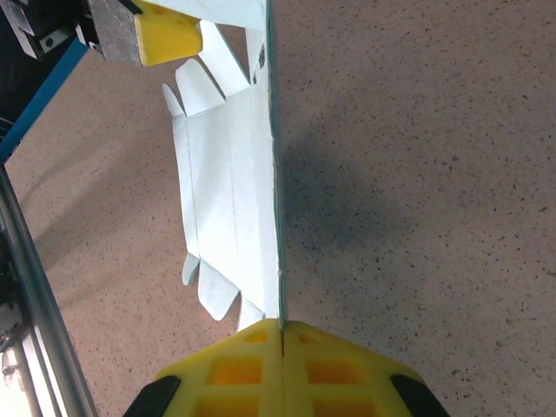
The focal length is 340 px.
Estimate how far from the lens the spot at pixel (x=524, y=277) is. A rough figure will do. Answer in a sentence. Answer: Seen from the camera, the spot at pixel (x=524, y=277) lies at a depth of 24cm.
What's the distance between the spot at pixel (x=159, y=137) and the spot at pixel (x=356, y=127)? A rough figure will do. Answer in a sentence. Answer: In the real scene, the spot at pixel (x=159, y=137) and the spot at pixel (x=356, y=127) are separated by 27cm, point to point.
Let me know the depth of the spot at pixel (x=447, y=223). A rough figure will do. Answer in a sentence. Answer: The camera is separated from the spot at pixel (x=447, y=223) by 27cm.
Compute the depth of the spot at pixel (x=101, y=301) in camera coordinates. A rough figure will do. Answer in a sentence. Answer: From the viewpoint of this photo, the spot at pixel (x=101, y=301) is 43cm away.
Please report the distance between the lens and the spot at pixel (x=356, y=127). A rough figure will do. Answer in a sentence. Answer: Looking through the camera, the spot at pixel (x=356, y=127) is about 33cm away.
